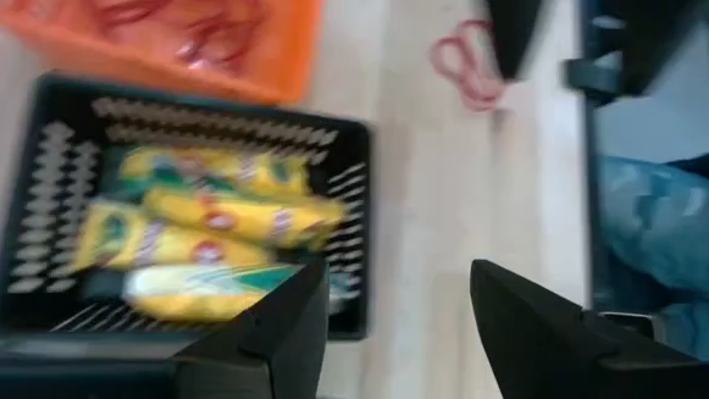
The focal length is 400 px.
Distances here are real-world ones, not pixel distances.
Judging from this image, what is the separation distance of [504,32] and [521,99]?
9.10 inches

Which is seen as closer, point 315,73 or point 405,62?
point 315,73

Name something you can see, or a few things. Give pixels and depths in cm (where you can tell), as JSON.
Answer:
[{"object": "yellow packet", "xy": [231, 212], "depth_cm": 19.0}, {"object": "black basket", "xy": [347, 151], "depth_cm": 22.6}, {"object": "red band", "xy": [461, 66]}]

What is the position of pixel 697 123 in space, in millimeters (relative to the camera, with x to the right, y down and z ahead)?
(1450, -320, 1630)

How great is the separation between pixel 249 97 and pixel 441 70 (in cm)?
16.5

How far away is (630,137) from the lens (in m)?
1.49

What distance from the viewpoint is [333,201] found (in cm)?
21.8

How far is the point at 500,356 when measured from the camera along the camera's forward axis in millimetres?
87

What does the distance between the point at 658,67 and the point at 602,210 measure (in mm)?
230

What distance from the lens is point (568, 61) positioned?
0.34 meters

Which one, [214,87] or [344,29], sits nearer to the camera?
[214,87]

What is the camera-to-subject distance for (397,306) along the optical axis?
0.833 ft

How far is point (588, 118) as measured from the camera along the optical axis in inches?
13.39

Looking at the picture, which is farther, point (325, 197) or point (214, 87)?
point (325, 197)

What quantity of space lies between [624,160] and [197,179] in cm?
72.0

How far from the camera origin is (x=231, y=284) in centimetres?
17.7

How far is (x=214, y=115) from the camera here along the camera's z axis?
0.20m

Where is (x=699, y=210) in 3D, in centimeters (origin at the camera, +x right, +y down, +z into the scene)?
(55.4, 1.8, 61.7)
